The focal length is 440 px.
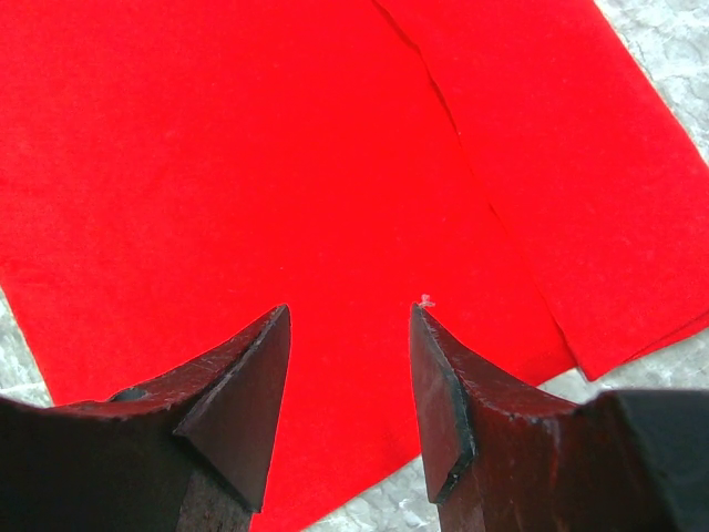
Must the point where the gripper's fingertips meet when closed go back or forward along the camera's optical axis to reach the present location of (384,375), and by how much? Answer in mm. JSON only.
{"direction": "forward", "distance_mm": 87}

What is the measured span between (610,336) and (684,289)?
0.041 m

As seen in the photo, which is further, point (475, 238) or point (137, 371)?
point (137, 371)

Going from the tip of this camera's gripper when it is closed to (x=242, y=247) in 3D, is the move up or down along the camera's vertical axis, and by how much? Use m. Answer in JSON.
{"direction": "up", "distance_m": 0.028}

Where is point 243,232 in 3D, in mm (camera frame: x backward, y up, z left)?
(-249, 18, 69)

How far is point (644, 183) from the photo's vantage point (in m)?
0.217

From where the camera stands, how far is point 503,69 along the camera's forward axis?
22.8cm

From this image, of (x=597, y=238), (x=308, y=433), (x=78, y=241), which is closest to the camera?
(x=597, y=238)

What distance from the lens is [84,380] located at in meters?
0.261

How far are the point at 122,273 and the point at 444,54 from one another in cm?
22.4

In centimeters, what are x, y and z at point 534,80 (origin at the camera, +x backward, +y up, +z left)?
(-22.6, 9.6, -9.0)

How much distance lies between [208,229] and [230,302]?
44 millimetres

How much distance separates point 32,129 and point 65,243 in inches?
3.01

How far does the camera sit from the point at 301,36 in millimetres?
248

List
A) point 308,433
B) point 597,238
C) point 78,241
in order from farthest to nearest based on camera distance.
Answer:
point 78,241, point 308,433, point 597,238

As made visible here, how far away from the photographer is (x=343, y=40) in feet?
0.801

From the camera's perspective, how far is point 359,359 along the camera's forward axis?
238mm

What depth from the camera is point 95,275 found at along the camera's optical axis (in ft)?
0.858

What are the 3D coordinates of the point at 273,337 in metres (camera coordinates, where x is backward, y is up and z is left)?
(-0.123, -0.021, 0.025)

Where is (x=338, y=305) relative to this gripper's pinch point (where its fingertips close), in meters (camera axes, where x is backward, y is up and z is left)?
(-0.092, -0.005, 0.008)

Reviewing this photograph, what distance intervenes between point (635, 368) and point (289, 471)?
0.192m

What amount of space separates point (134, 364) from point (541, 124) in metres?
0.265

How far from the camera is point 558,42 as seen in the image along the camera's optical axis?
0.737 feet

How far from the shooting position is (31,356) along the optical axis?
26.9cm

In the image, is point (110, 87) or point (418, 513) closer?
point (418, 513)

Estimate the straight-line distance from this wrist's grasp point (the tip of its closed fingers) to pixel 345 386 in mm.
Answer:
102
